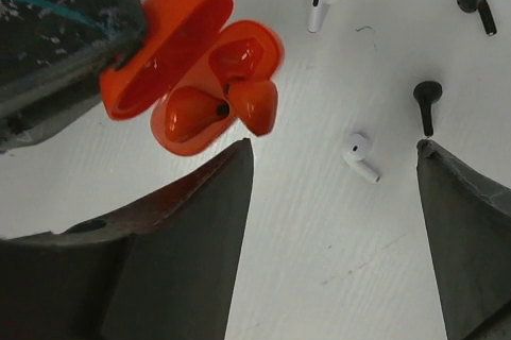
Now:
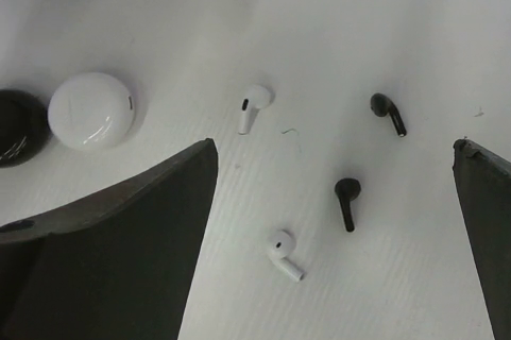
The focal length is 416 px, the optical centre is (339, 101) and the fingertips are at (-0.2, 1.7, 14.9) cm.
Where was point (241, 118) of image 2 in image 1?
[312, 15]
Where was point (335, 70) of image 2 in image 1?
out of view
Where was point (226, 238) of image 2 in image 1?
[301, 141]
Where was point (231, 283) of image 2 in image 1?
[307, 182]
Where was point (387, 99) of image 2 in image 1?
out of view
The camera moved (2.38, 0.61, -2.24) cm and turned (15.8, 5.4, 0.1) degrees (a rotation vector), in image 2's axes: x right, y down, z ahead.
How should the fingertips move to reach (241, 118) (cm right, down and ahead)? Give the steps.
In image 1: (312, 15)
Lens distortion: small
With the camera's turn undone = (312, 15) rotated by (-15.8, -5.4, -0.1) degrees = (273, 131)
Disparity in x = 273 - 241 = 32 px
Pixels from centre = 273 - 339 = -66 px
Depth = (focal length * move right - pixels from centre * move ahead) / disparity = (416 * 2.38 - (-66) * (-2.24)) / 32 = (990.08 - 147.84) / 32 = 842.24 / 32 = 26.3 cm
Right of the camera = (x - centre x) * depth / focal length = (241 - 339) * 26.3 / 416 = -6.2 cm
Down from the camera = (y - centre y) * depth / focal length = (118 - 101) * 26.3 / 416 = 1.1 cm
Offset = (right, down, depth) - fingertips = (-6.2, 1.1, 26.3) - (-0.2, 1.7, 14.9) = (-6.0, -0.6, 11.4) cm
Between the fingers? no
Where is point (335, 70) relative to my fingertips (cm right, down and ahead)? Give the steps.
In image 1: out of view, so can't triangulate
Depth ~ 27.5 cm
Right of the camera = (x - centre x) * depth / focal length = (335 - 339) * 27.5 / 416 = -0.3 cm
Down from the camera = (y - centre y) * depth / focal length = (70 - 101) * 27.5 / 416 = -2.0 cm
Offset = (right, down, depth) - fingertips = (-0.3, -2.0, 27.5) - (-0.2, 1.7, 14.9) = (-0.1, -3.7, 12.6) cm
Between the fingers? no
